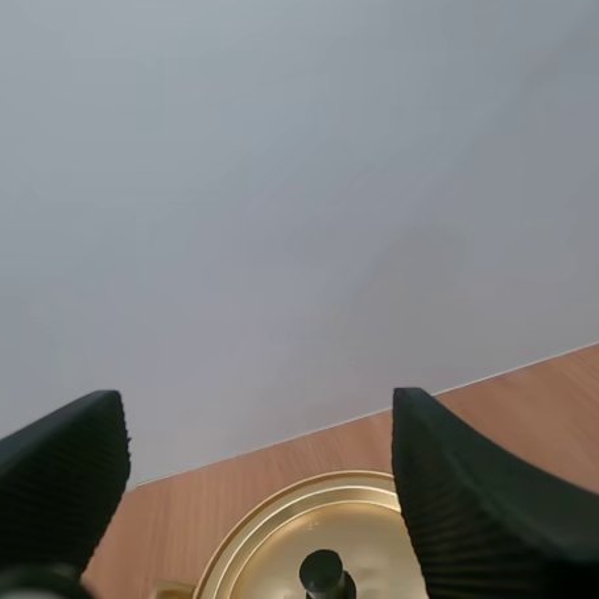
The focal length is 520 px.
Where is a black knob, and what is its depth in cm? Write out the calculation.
Position in the image: (323, 578)
Edge pixels: (300, 573), (347, 573)
Size in the image = 347 - 300 = 47 px
Real size ≈ 2.4 cm
Depth = focal length * real size / size in the image = 520 * 2.4 / 47 = 26.6 cm
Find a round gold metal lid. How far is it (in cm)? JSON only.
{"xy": [345, 512], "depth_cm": 32.2}
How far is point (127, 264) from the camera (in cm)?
37.2
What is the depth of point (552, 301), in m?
0.47
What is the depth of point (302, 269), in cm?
40.3
